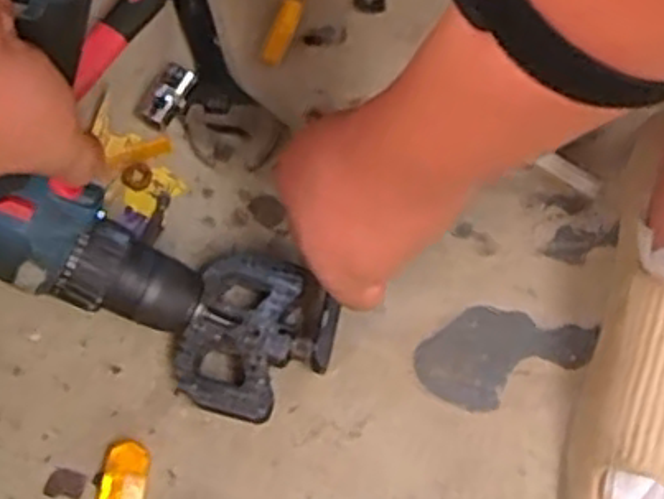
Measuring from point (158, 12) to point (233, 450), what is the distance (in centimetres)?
27.7

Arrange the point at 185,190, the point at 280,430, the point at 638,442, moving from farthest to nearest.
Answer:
the point at 185,190, the point at 280,430, the point at 638,442

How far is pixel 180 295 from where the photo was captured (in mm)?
463

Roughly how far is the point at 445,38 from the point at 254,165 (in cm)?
26.1

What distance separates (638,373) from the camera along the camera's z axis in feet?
1.509

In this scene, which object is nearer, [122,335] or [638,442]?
[638,442]

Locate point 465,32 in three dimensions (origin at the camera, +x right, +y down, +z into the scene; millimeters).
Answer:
(42, -69, 292)

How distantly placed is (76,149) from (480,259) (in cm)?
24.8

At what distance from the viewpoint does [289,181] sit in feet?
1.354

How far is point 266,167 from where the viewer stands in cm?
55.2

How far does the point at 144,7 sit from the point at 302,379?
0.825 feet

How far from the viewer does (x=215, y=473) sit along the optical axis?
0.489 meters

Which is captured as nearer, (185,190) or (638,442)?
(638,442)

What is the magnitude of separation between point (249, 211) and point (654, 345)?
234 millimetres

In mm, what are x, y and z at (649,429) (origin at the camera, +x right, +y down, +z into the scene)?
(151, 85, 447)

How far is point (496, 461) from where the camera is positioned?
0.494 meters

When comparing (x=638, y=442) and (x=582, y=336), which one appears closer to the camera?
(x=638, y=442)

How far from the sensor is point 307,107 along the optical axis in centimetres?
57.4

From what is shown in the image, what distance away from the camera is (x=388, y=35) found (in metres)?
0.606

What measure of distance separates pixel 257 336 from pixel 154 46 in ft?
0.684

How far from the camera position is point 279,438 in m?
0.497

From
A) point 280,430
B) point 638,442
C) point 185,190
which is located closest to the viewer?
point 638,442

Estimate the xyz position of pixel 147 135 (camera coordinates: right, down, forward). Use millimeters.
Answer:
(-113, -70, 560)
